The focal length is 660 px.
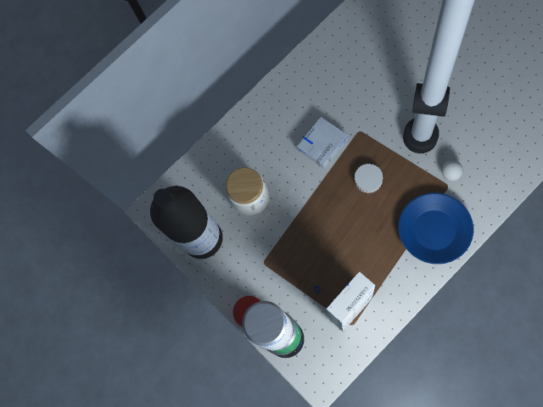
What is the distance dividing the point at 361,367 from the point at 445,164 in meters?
0.440

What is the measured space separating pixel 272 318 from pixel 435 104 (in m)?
0.499

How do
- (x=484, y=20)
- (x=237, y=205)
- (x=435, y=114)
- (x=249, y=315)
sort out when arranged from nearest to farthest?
(x=249, y=315) → (x=435, y=114) → (x=237, y=205) → (x=484, y=20)

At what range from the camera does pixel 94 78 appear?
1.208 meters

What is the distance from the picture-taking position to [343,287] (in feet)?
4.373

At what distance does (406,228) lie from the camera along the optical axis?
1.338m

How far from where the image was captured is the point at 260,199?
4.353 ft

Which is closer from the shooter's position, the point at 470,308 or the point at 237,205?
the point at 237,205

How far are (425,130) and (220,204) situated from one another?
45.0cm

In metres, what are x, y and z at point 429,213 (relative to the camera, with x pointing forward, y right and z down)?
(1.350, 0.322, 0.020)

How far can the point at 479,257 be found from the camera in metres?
2.191

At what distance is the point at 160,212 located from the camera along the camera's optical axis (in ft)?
3.693

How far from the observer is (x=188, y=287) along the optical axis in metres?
2.273

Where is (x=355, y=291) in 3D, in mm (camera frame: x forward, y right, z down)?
(1147, 145, 152)

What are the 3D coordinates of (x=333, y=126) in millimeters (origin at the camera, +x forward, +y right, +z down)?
(1401, 130, -162)

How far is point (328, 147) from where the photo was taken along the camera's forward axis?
1.389 metres

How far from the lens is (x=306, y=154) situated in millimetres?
1402

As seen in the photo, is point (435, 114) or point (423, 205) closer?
point (435, 114)

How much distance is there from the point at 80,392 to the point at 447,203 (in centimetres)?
147.1

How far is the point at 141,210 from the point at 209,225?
23.7cm

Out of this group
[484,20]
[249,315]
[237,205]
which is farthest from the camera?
[484,20]

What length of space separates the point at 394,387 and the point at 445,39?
1.410 metres
